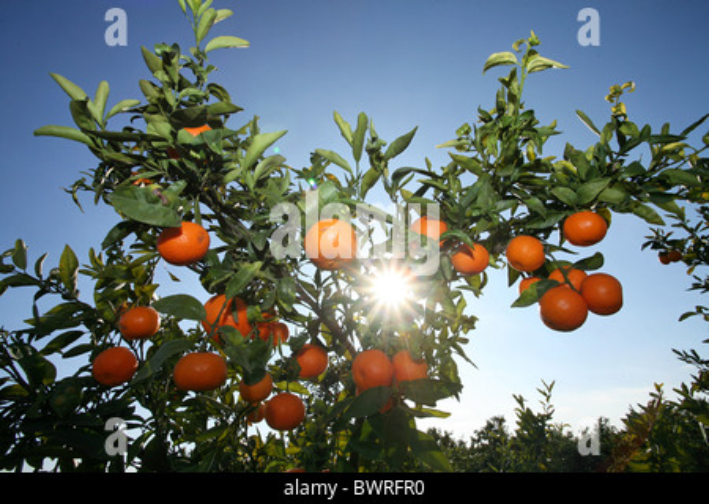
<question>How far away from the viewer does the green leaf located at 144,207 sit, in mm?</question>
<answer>488 mm</answer>
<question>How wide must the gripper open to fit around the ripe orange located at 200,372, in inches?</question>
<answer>2.6 in</answer>
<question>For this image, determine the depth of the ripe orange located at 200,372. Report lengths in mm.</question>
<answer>562 mm</answer>
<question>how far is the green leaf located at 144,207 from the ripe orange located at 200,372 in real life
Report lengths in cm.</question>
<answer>20.8 cm</answer>
